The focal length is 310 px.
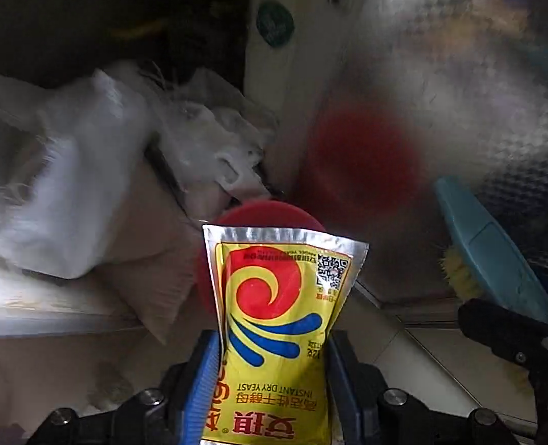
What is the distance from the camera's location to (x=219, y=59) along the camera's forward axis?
367 mm

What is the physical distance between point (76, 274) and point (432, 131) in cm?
36.0

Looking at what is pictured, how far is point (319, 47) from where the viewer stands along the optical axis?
0.237m

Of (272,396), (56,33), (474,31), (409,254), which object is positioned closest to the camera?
(272,396)

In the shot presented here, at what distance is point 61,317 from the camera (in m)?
0.242

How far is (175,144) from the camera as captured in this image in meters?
0.358

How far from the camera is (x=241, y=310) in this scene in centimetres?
10.6

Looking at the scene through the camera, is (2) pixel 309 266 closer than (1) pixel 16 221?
Yes

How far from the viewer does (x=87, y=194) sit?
22.7 cm

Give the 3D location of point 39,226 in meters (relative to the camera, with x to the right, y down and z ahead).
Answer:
(-0.169, -0.002, 0.178)

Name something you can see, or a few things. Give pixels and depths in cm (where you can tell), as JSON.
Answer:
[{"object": "bin", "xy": [267, 220]}, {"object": "brush", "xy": [491, 251]}, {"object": "larger white bag", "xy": [63, 179], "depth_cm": 18.8}]

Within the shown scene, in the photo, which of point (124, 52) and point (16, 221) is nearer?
point (16, 221)

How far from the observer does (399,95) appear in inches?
8.98

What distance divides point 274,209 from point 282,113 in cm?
16.0

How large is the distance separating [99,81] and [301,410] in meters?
0.212

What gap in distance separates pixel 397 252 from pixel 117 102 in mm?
394

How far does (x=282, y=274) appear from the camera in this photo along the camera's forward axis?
0.112 meters

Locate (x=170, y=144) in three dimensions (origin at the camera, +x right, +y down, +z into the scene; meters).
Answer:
(-0.121, -0.094, 0.346)
